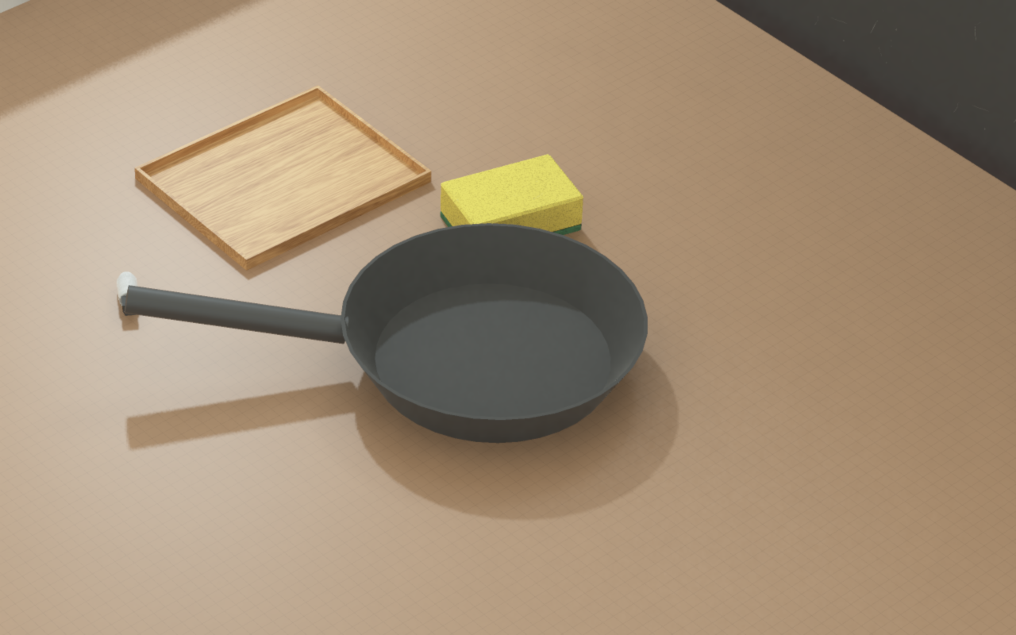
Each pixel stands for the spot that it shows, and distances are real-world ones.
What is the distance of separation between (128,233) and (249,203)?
105mm

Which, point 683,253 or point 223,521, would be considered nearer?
point 223,521

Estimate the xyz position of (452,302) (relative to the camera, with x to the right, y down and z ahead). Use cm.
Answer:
(-4.5, -1.2, 264.5)

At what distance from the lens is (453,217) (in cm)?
270.7

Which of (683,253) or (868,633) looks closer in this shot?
(868,633)

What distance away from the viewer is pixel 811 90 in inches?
113.88

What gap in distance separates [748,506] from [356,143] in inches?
21.17

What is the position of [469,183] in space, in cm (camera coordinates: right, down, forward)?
(-3.2, -11.0, 271.4)

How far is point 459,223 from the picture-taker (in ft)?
8.856

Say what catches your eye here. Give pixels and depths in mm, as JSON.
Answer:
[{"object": "tray", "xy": [282, 176], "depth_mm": 2768}, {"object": "sponge", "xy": [515, 198], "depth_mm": 2701}]

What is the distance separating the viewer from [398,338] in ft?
8.558

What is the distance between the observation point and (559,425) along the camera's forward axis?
251.8cm

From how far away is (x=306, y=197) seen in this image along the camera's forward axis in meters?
2.747

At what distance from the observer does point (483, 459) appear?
8.227 ft

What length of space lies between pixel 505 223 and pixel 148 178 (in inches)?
12.07

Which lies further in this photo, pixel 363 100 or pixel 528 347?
pixel 363 100

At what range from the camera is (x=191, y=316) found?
2540 millimetres

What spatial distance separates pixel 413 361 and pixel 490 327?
7.5 cm
